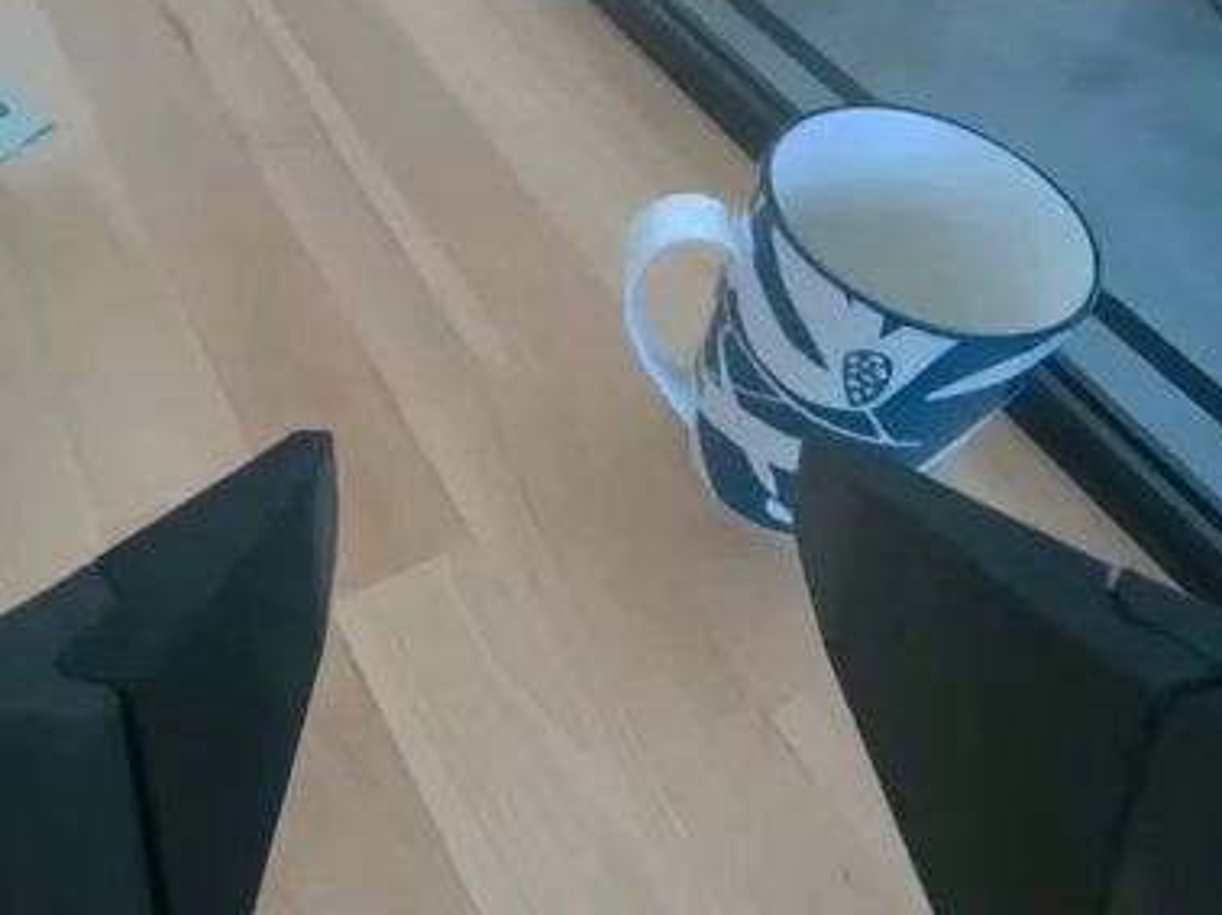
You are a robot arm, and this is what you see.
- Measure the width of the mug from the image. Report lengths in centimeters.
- 11.9 cm
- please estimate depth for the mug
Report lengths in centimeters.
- 24.1 cm
